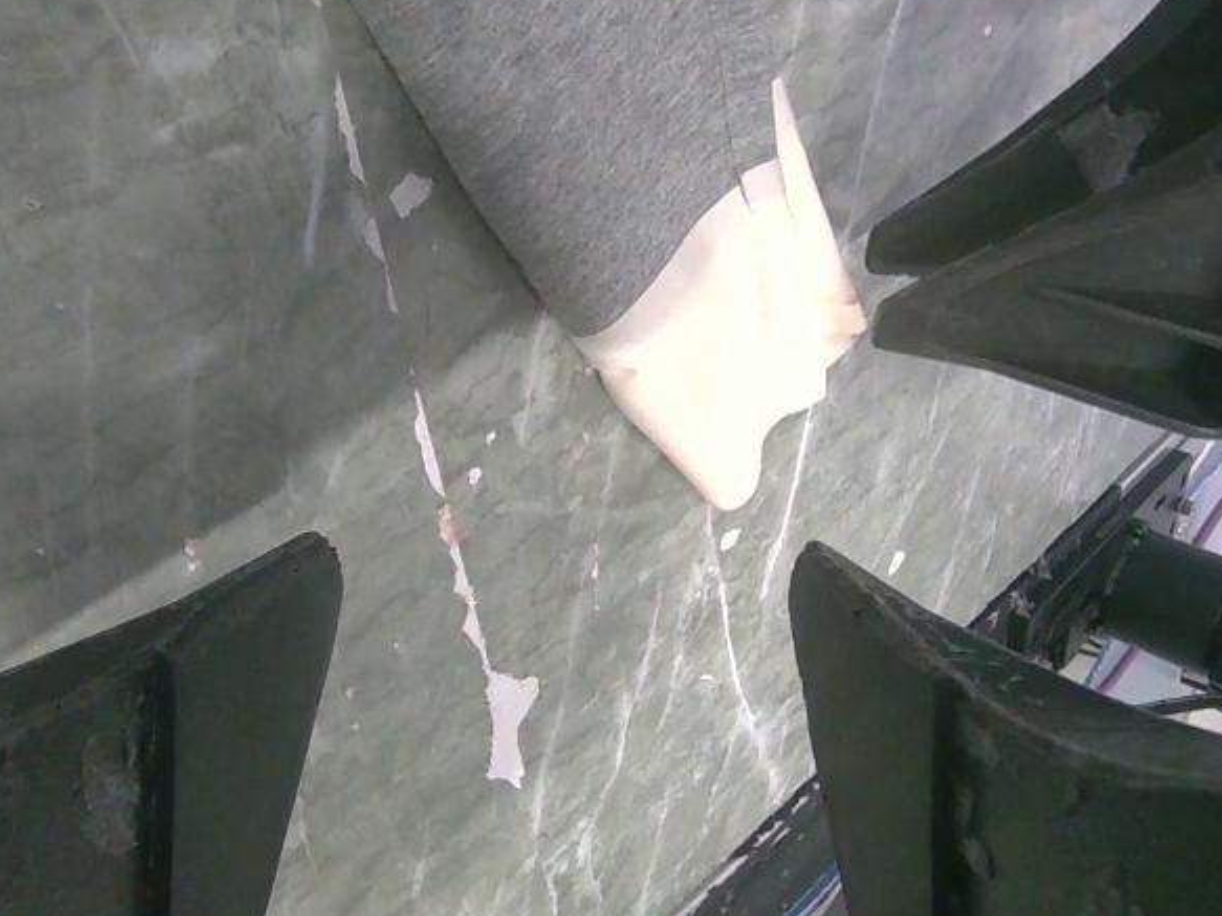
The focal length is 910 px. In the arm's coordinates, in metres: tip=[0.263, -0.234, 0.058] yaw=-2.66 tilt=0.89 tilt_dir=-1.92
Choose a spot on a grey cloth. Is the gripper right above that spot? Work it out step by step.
Grey cloth: at (577, 53)
Spot straight below the gripper: (409, 472)
Error right in the image: about 0.029 m
Error up in the image: about 0.080 m
Image right, in the arm's axes = (cos(yaw), sin(yaw)) = (cos(-2.66), sin(-2.66)) = (-0.886, -0.463)
Image up, in the arm's axes = (-sin(yaw), cos(yaw)) = (0.463, -0.886)
Move = error right * image right + error up * image up = 0.029 * (-0.886, -0.463) + 0.080 * (0.463, -0.886) = (0.011, -0.084) m
Target = tip + move = (0.263, -0.234) + (0.011, -0.084) = (0.274, -0.318) m
Length of the move = sqrt(0.011^2 + (-0.084)^2) = 0.085 m
Lined up (within 0.02 m)? 0.085 >= 0.02, so no
